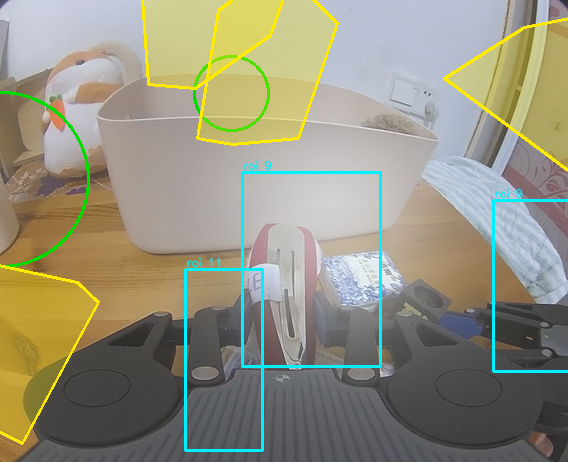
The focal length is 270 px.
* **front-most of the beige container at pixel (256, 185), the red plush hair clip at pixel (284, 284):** red plush hair clip
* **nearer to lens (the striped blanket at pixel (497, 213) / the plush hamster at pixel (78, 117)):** plush hamster
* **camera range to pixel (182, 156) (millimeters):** 140
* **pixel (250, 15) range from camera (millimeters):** 326
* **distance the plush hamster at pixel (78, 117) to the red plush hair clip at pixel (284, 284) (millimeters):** 283
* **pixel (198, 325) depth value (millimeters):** 86
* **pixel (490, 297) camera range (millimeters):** 229
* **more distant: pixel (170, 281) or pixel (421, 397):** pixel (170, 281)
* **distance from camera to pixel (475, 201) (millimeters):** 405
